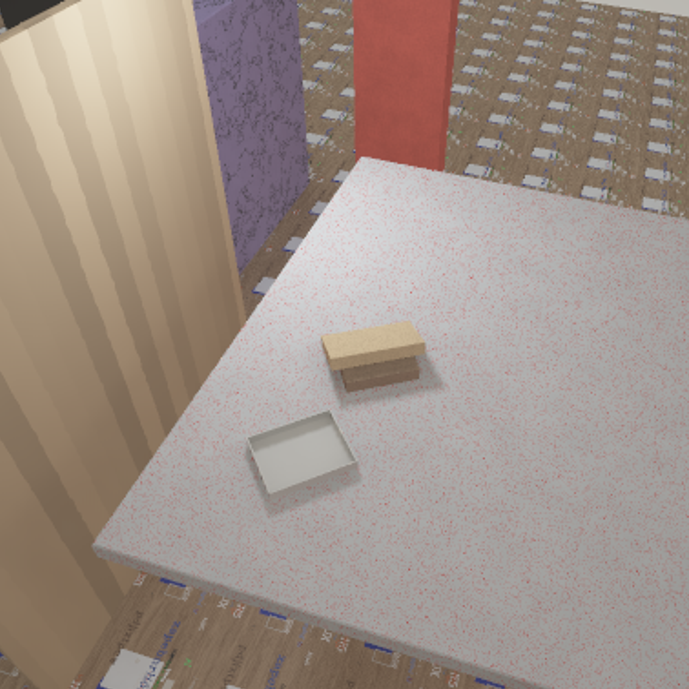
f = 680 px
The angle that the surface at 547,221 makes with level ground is 0 degrees.
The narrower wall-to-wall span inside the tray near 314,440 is 88 mm.
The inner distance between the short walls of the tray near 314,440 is 109 mm.
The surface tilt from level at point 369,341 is 19 degrees.
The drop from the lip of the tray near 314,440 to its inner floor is 12 mm.
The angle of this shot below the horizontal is 45 degrees.
